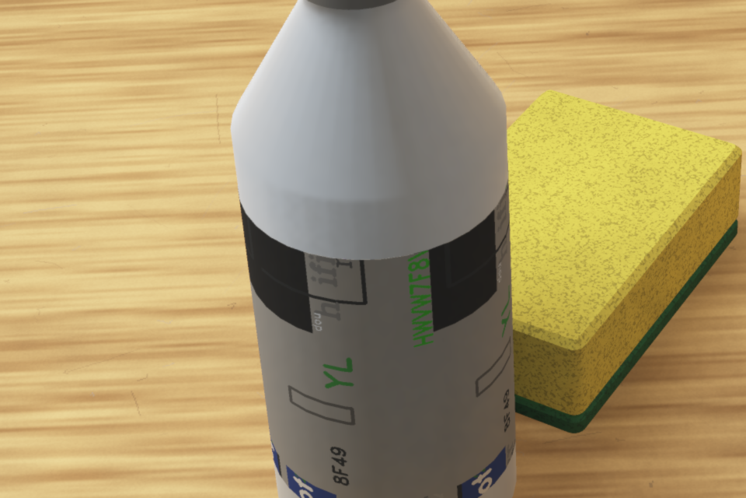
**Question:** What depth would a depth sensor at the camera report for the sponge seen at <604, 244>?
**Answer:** 23.0 in

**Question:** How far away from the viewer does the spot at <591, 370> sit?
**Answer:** 22.2 in

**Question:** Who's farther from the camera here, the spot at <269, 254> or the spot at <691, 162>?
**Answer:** the spot at <691, 162>

